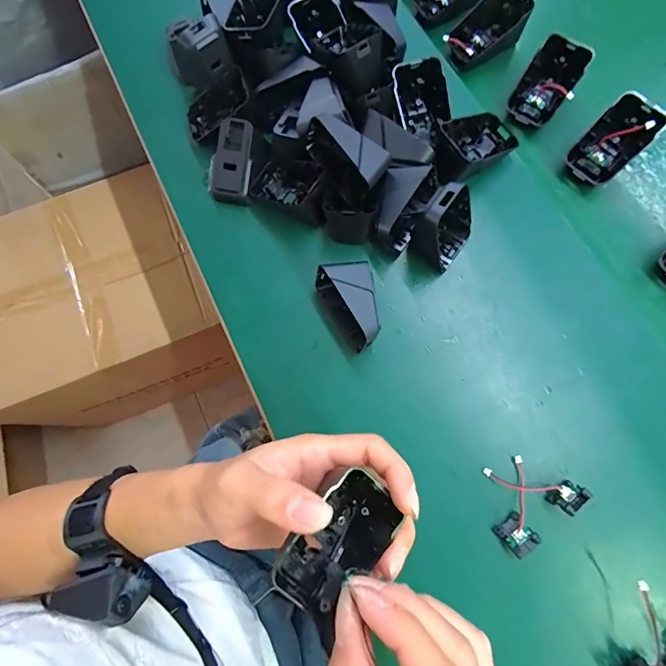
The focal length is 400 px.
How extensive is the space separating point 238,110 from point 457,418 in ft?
1.029

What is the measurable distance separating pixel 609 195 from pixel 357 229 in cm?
22.5

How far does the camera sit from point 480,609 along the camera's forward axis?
27.3 cm

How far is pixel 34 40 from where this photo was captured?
0.802 m

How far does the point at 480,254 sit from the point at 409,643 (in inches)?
10.75

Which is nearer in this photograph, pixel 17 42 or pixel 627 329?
pixel 627 329

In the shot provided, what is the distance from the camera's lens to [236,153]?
13.64 inches

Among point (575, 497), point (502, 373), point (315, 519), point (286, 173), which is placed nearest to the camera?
point (315, 519)

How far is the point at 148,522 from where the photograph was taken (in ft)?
0.914

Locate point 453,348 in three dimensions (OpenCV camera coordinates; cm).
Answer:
(9.6, 1.2, 31.9)

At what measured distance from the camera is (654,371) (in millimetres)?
308

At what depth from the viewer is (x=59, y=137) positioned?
2.237ft

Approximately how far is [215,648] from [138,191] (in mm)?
724

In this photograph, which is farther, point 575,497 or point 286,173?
point 286,173

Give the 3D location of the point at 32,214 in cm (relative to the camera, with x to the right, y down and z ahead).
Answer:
(-57.7, -22.8, 77.3)

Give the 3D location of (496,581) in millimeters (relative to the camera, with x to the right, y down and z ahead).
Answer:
(112, 171, 276)

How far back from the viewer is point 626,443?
0.964 ft

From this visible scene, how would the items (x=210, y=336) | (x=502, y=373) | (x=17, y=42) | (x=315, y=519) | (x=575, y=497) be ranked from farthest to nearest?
(x=17, y=42) > (x=210, y=336) > (x=502, y=373) > (x=575, y=497) > (x=315, y=519)

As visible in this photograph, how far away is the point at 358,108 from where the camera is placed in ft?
1.112

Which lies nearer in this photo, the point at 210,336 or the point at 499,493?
the point at 499,493

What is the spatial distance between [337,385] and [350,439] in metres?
0.093

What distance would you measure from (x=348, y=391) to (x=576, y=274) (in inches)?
8.34

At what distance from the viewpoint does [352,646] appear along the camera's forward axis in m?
0.176
